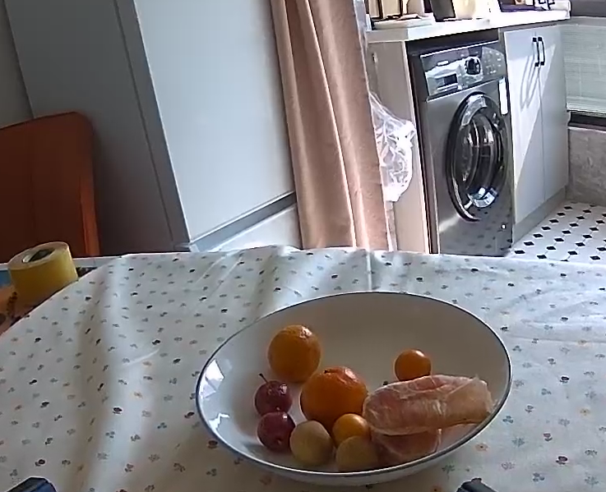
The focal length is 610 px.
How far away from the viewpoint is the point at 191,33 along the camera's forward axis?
1167 mm

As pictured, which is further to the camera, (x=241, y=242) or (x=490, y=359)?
(x=241, y=242)

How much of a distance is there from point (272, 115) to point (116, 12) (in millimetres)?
426

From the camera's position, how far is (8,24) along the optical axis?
1370 mm

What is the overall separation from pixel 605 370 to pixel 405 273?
241 mm

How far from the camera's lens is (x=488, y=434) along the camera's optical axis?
1.212 ft

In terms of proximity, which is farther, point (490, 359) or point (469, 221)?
point (469, 221)

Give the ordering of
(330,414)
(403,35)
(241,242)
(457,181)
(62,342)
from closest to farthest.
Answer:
(330,414)
(62,342)
(241,242)
(403,35)
(457,181)

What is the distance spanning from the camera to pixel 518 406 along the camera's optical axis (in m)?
0.390

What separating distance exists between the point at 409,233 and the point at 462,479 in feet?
4.972

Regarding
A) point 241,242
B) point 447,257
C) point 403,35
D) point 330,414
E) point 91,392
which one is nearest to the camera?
point 330,414

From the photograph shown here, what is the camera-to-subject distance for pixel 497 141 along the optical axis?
6.911ft

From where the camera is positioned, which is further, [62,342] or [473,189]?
[473,189]

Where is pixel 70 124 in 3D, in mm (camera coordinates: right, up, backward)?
(-501, 279, -1265)

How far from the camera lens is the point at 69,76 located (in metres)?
1.277

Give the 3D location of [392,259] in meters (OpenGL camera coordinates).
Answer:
(0.093, -0.013, -0.636)

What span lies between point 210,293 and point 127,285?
11.9 centimetres

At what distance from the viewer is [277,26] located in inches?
51.98

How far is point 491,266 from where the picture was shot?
23.41 inches

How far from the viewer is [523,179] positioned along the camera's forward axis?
2.358 m

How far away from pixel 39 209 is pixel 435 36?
1.264 metres

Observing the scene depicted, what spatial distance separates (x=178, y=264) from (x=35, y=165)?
29.74 inches

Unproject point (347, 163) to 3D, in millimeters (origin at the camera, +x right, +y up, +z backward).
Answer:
(106, 197, -1457)
